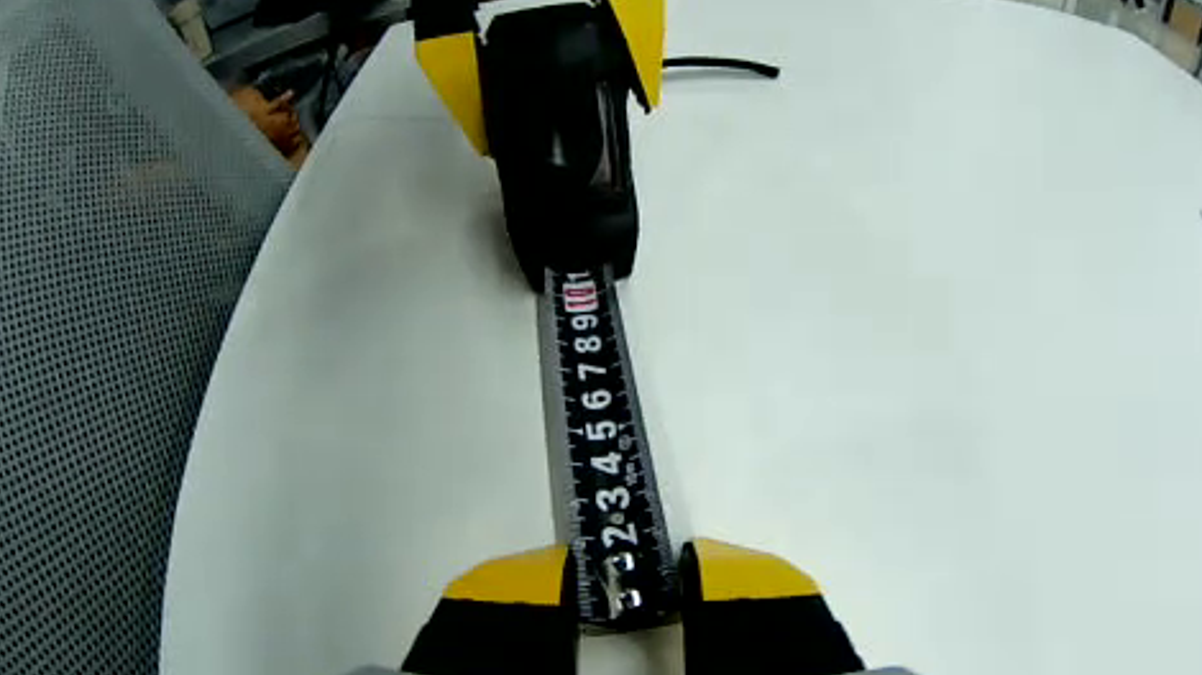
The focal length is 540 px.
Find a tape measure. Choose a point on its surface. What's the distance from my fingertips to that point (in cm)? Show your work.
Where the fingertips would meet: pixel (650, 539), depth ≈ 12.5 cm
Tape measure: pixel (622, 548), depth ≈ 11.5 cm
Ahead = object depth - fingertip depth = 11.5 - 12.5 = -1.0 cm
Right of the fingertips ≈ -0.7 cm
Down from the fingertips ≈ -0.3 cm
Total distance = √(ahead² + right² + down²) = √((-1.0)² + (-0.7)² + (-0.3)²) = 1.3 cm
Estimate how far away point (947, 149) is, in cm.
25.4
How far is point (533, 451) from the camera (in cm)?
15.0
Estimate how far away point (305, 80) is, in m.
1.165
